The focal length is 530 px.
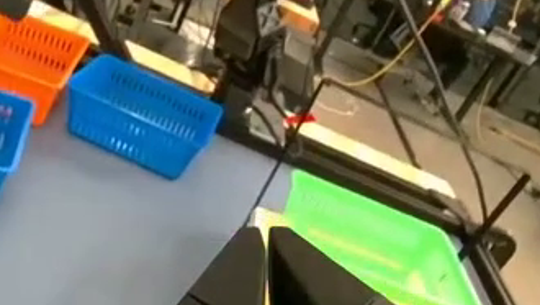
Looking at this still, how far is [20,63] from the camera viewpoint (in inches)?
23.82

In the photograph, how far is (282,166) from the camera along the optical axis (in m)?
0.700

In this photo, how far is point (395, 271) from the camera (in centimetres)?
49.5

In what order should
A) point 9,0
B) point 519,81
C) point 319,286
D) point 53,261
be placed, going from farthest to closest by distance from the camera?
point 519,81 → point 53,261 → point 9,0 → point 319,286

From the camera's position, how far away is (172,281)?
43.1 cm

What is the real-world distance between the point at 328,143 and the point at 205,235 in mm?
319

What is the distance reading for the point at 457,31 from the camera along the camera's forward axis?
3.367 meters

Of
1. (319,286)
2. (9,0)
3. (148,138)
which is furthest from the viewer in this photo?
(148,138)

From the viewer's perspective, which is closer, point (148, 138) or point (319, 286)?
point (319, 286)

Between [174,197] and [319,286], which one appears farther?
[174,197]

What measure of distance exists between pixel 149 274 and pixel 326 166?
351mm

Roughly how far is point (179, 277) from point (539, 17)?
3.585 metres

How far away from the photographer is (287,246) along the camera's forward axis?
0.097 metres

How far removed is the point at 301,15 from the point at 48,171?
3.126 ft

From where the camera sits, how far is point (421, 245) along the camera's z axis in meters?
0.491

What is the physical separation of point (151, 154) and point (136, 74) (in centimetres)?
10.8

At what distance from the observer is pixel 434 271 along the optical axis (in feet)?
1.558

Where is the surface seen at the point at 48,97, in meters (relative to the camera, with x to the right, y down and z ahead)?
(-0.209, -0.052, 0.510)

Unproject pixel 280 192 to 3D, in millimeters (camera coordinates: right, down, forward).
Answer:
(11, 46, 637)

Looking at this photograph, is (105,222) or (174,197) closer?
(105,222)

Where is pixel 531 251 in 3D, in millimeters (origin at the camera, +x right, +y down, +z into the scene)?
(1198, 459, 2653)

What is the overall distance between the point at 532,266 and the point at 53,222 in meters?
2.510

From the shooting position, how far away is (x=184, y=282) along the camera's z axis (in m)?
0.436
